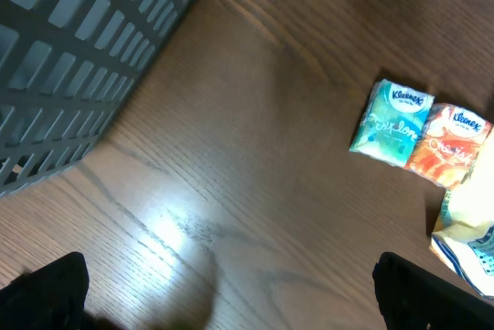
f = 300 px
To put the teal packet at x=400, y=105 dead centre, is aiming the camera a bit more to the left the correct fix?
no
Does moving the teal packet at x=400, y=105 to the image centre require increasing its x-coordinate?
no
